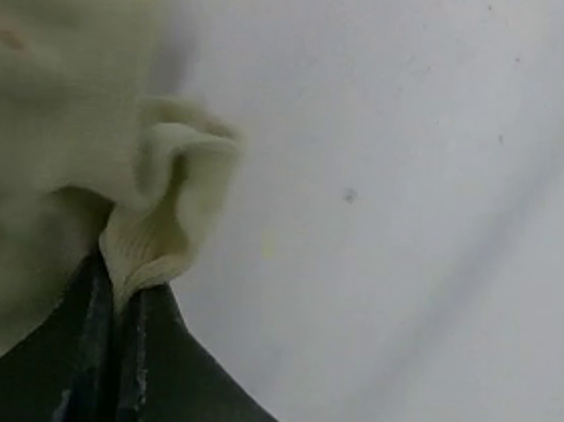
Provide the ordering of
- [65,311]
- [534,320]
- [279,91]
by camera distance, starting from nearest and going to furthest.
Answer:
[65,311] → [279,91] → [534,320]

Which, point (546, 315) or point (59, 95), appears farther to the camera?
point (546, 315)

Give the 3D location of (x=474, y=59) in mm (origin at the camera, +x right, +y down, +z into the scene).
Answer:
(42, -34, 185)

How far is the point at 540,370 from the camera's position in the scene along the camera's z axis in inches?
9.32

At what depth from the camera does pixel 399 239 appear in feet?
0.625

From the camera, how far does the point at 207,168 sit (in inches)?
5.32

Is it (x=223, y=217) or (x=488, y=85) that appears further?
(x=488, y=85)

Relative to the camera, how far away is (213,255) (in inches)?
6.46

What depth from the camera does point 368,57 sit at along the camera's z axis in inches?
6.64

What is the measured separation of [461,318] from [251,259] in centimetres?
6.9

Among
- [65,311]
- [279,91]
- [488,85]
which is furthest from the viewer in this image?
[488,85]

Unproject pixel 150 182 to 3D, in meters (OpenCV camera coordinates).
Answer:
(-0.022, -0.005, 0.129)

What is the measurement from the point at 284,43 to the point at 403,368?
0.092 meters

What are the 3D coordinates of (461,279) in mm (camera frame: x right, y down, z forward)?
(44, 17, 206)

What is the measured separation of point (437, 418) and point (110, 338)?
0.447 feet

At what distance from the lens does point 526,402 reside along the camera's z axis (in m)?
0.238

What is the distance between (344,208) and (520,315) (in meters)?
0.073

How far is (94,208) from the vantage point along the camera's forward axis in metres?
0.131

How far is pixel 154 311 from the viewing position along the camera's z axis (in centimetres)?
11.2

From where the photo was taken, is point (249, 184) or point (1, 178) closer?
point (1, 178)

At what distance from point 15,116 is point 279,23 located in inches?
2.27

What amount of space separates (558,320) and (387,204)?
7.8 centimetres

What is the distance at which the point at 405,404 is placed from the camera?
0.211 metres
